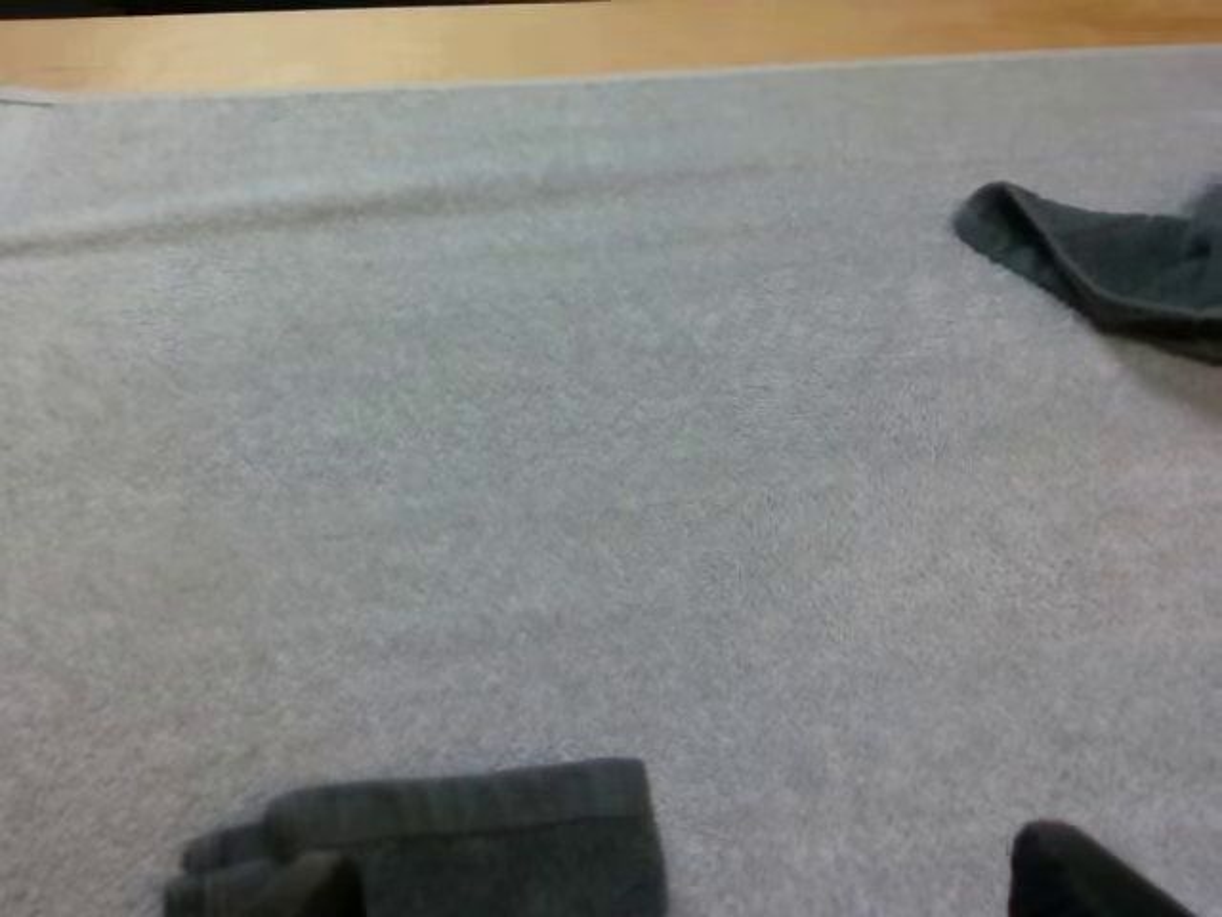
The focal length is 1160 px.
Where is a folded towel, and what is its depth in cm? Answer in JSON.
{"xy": [480, 831], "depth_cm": 30.3}
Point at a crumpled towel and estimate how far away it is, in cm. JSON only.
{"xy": [1117, 268], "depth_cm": 39.7}
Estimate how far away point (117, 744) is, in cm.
31.8
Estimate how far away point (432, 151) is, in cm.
40.2
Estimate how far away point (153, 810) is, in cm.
31.2
